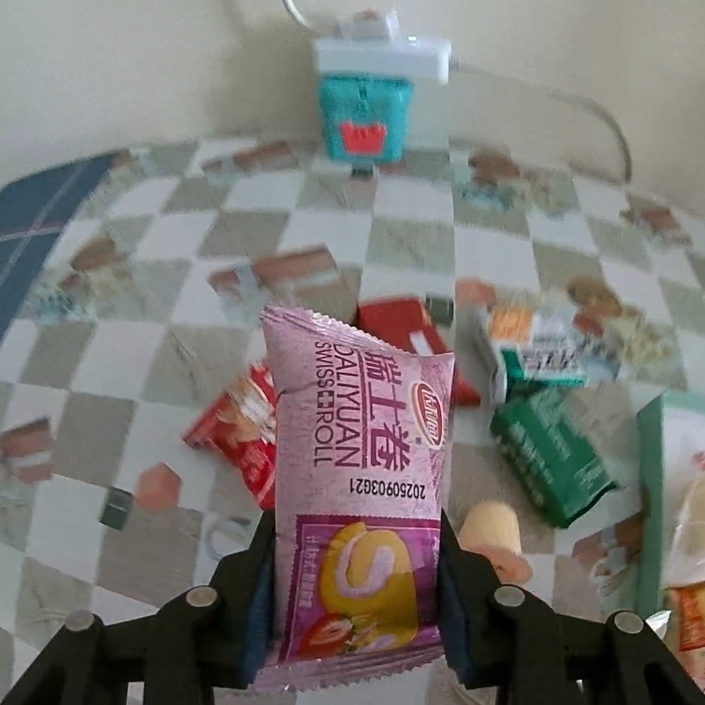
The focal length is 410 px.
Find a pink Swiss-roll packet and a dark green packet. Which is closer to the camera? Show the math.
Pink Swiss-roll packet: at (360, 405), depth ≈ 10.6 cm
Dark green packet: at (561, 472), depth ≈ 20.1 cm
Compare the depths: 10.6 < 20.1
Answer: pink Swiss-roll packet
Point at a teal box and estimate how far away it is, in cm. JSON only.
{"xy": [364, 111], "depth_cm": 28.5}
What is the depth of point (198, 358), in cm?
26.0
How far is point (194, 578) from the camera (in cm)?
20.6
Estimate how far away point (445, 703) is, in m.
0.176
